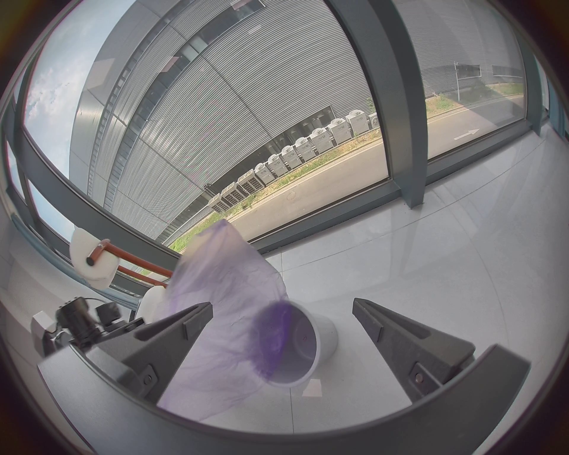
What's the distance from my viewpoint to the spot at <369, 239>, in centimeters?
~56.4 centimeters
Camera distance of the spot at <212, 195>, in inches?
~25.7 inches
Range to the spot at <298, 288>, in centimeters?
~63.1 centimeters
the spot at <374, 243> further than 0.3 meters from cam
yes
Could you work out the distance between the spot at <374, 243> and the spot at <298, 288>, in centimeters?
~35.9 centimeters
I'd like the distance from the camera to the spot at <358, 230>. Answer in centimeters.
~61.2 centimeters
